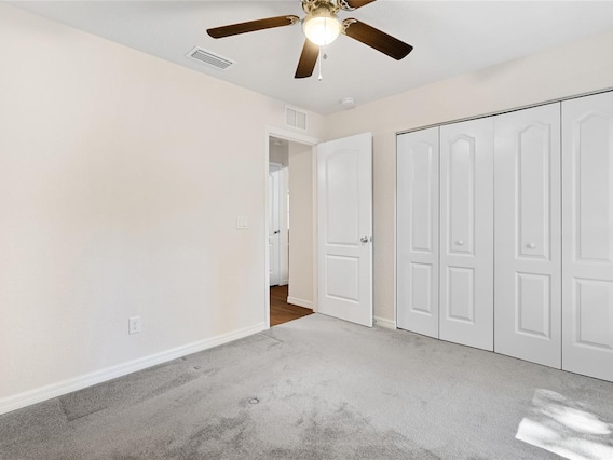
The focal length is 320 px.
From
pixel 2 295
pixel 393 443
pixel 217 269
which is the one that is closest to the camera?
pixel 393 443

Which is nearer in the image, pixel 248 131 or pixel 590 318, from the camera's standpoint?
pixel 590 318

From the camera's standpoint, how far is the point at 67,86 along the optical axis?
7.18 feet

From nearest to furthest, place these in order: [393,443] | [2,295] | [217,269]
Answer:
[393,443], [2,295], [217,269]

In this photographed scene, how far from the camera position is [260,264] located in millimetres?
3317

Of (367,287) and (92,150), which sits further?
(367,287)

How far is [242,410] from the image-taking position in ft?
6.33

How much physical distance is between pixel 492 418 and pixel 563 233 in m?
1.46

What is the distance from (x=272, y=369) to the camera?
246cm

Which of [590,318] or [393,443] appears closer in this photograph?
[393,443]

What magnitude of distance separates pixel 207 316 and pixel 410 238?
2085 millimetres

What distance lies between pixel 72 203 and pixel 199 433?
5.49ft

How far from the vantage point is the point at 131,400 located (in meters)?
2.09

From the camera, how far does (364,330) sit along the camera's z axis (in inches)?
130

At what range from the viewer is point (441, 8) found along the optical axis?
1.93 meters

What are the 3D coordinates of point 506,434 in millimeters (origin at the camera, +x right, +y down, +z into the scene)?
(1065, 1086, 1689)

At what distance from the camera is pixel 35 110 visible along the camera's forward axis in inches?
81.6

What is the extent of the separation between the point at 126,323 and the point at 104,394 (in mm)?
482

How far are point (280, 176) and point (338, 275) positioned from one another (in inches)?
110

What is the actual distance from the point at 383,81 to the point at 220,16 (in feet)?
5.11

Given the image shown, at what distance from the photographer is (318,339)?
3.07 m

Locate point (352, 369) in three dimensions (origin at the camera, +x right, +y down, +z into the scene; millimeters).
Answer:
(353, 1066, 2458)

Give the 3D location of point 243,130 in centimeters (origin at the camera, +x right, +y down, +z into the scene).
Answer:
(-60, -96, 314)
